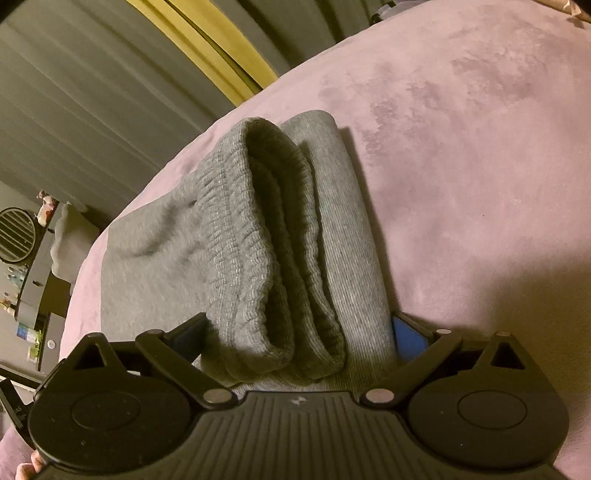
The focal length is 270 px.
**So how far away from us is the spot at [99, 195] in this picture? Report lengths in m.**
1.259 meters

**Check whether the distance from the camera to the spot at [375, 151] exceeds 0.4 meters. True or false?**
false

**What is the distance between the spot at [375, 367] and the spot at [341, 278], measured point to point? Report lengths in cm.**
5.2 centimeters

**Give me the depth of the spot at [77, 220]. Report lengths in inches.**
46.1 inches

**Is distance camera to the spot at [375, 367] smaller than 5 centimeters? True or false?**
false

